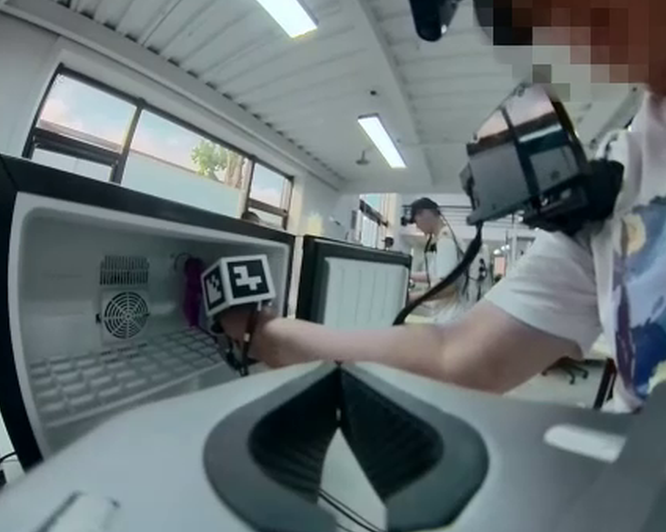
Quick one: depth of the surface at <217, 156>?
2.68 m
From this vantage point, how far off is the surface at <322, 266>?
0.40 m
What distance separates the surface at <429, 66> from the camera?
1.44 m
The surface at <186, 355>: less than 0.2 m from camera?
no
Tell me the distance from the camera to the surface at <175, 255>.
0.39 m
